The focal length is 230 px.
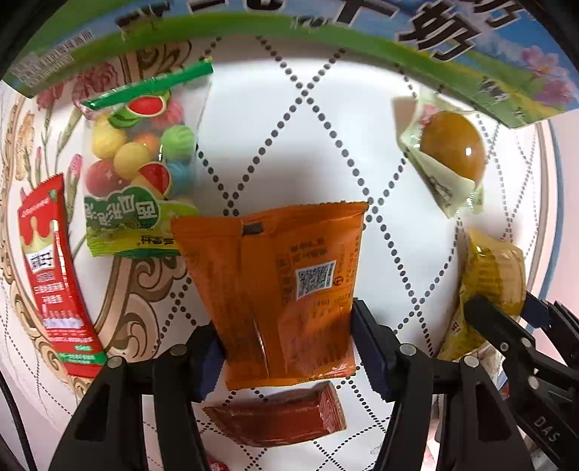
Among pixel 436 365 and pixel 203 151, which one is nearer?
pixel 436 365

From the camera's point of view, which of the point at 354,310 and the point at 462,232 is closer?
the point at 354,310

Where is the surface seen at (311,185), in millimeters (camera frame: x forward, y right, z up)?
(110, 11, 24)

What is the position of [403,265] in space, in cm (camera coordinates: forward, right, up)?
(12.3, 6.7, -1.7)

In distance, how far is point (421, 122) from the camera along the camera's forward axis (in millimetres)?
110

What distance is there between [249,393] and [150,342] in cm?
7.4

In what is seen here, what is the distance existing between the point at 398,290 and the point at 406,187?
61 millimetres

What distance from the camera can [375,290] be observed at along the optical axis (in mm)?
123

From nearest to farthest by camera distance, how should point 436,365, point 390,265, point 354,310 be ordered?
1. point 436,365
2. point 354,310
3. point 390,265

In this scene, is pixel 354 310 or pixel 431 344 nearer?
pixel 354 310

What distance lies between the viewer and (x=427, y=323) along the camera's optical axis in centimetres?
13.3

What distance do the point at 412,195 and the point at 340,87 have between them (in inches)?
2.88

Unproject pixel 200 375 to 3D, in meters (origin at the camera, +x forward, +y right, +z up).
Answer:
(0.061, -0.029, -0.045)

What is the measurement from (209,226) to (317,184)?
2.43 inches

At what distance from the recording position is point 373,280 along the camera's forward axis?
0.401 feet

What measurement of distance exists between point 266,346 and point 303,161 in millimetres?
85

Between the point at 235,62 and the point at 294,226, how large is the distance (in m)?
0.10

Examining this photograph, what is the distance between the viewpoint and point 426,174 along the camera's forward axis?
119 mm

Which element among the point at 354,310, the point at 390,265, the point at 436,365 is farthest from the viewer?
the point at 390,265

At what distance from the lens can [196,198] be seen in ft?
0.34

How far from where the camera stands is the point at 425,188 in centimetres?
12.0

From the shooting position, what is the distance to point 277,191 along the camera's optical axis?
10.9 cm

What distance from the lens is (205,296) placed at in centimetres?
7.4
